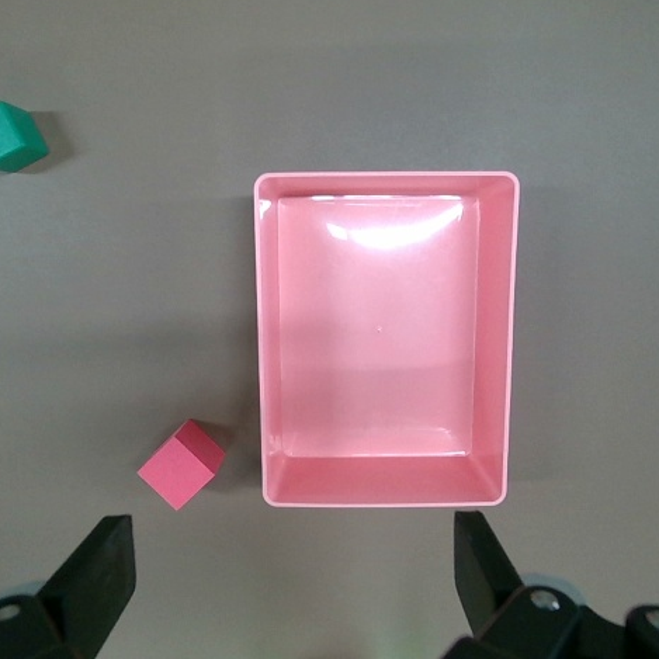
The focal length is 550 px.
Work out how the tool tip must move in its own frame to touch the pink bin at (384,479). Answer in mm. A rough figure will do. Right: 72 millimeters, down: 153 millimeters, forward: 399 millimeters
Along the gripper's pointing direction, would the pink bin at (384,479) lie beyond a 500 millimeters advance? No
